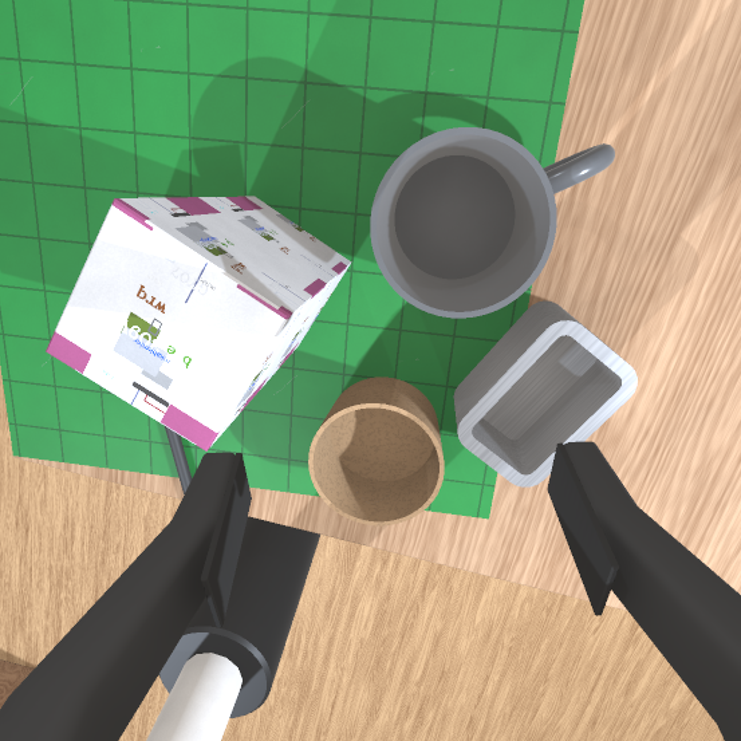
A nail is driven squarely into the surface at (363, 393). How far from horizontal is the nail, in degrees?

3°

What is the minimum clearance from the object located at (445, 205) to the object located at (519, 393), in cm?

3 cm

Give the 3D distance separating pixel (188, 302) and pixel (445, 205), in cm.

17 cm

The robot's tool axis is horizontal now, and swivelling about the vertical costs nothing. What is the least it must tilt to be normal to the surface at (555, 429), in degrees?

0°

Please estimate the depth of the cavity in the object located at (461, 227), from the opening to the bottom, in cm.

8 cm

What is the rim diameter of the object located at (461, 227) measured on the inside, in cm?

7 cm

